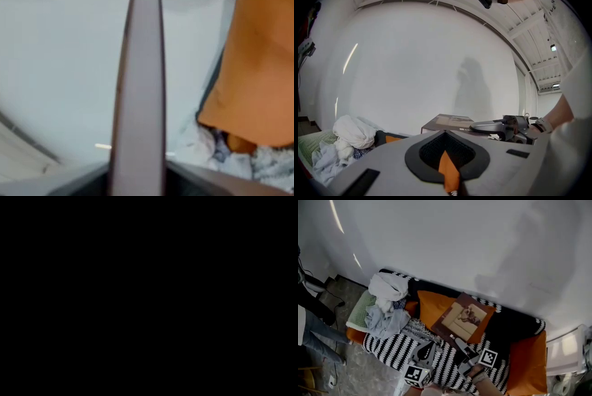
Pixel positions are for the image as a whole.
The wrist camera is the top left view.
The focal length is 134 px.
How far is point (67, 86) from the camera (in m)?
0.66
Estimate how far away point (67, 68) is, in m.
0.56
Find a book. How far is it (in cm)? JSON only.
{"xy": [136, 87], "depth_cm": 10.9}
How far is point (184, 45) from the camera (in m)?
0.41
